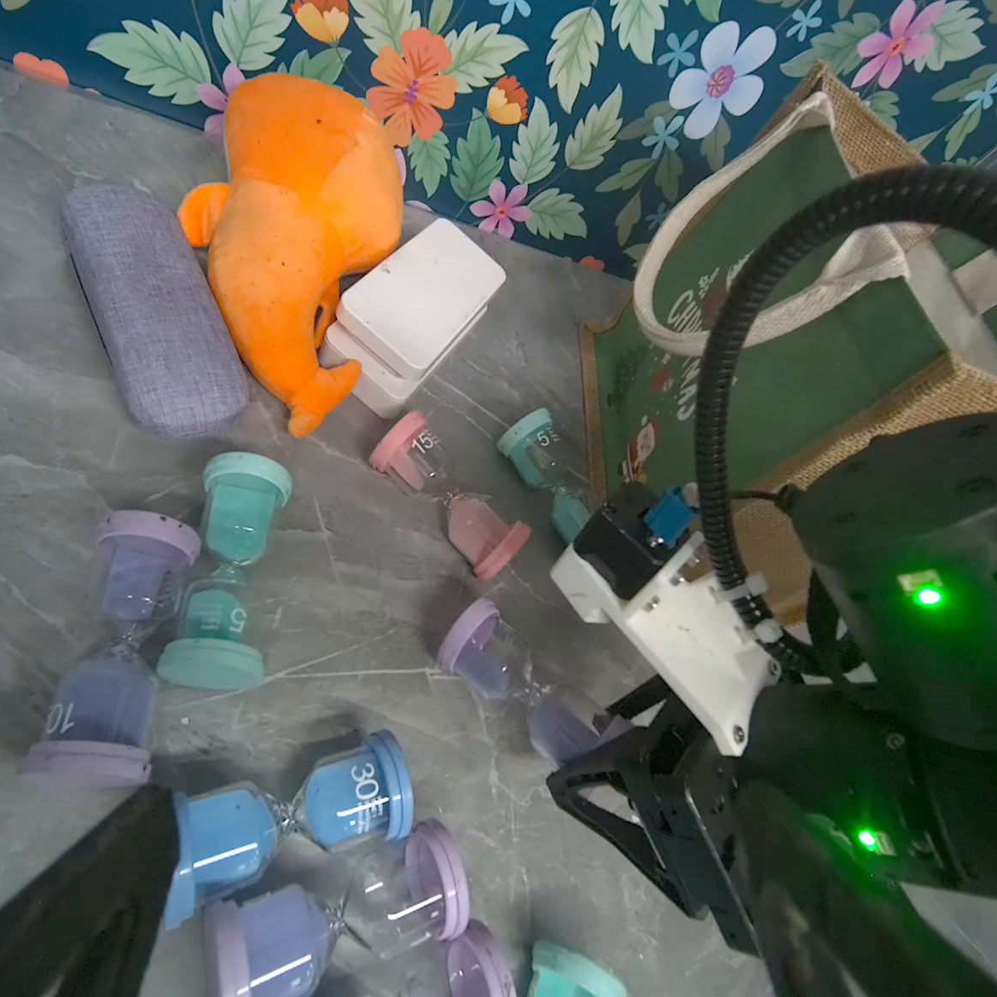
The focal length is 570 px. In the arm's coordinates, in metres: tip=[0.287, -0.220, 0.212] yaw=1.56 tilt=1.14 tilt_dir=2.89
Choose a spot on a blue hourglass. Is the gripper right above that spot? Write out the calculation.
Blue hourglass: at (295, 816)
Spot straight below the gripper: (259, 869)
Error right in the image: about 0.013 m
Error up in the image: about 0.018 m
Image right, in the arm's axes = (cos(yaw), sin(yaw)) = (cos(1.56), sin(1.56)) = (0.011, 1.000)
Image up, in the arm's axes = (-sin(yaw), cos(yaw)) = (-1.000, 0.011)
Move = error right * image right + error up * image up = 0.013 * (0.011, 1.000) + 0.018 * (-1.000, 0.011) = (-0.018, 0.013) m
New position = tip + move = (0.287, -0.220) + (-0.018, 0.013) = (0.269, -0.207) m
Distance to move = sqrt((-0.018)^2 + 0.013^2) = 0.022 m
Lined up (within 0.02 m)? 0.022 >= 0.02, so no
